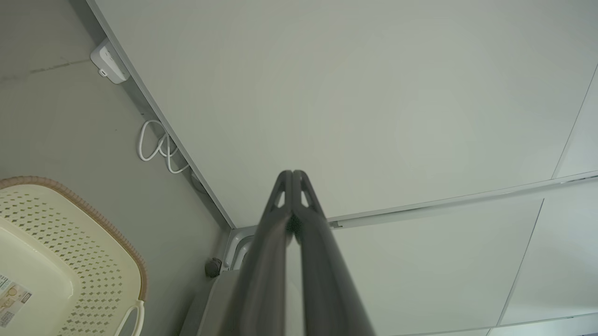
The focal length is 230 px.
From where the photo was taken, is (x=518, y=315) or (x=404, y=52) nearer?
(x=404, y=52)

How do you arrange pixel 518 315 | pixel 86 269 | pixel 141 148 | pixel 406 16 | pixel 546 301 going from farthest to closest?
pixel 518 315
pixel 546 301
pixel 141 148
pixel 406 16
pixel 86 269

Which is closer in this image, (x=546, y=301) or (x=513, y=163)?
(x=513, y=163)

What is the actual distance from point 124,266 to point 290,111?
519 mm

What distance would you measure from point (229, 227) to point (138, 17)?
2.736 ft

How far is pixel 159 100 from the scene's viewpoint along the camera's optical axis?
2.133 feet

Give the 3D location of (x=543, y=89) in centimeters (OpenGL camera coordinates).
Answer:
(66.0, 19.4, -58.7)

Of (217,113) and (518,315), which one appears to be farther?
(518,315)

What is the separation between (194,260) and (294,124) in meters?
0.578

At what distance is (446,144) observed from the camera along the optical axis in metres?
0.702

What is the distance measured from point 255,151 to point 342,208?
39.7cm

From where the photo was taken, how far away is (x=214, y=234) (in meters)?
0.924

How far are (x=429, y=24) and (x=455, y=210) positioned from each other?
2.114 feet

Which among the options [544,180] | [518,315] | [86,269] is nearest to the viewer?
[86,269]

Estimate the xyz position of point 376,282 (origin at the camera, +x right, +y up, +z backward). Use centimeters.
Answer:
(38.7, -61.4, -114.3)

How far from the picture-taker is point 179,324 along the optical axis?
2.142 feet

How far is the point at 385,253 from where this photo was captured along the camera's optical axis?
1.009m

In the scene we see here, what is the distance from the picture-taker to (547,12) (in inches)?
19.42

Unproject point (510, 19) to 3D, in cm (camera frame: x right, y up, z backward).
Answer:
(49.6, 33.3, -51.0)

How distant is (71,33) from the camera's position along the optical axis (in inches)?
20.59

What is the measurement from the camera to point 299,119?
674 mm

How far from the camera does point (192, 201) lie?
2.750 ft

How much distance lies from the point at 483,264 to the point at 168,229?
1.324 meters
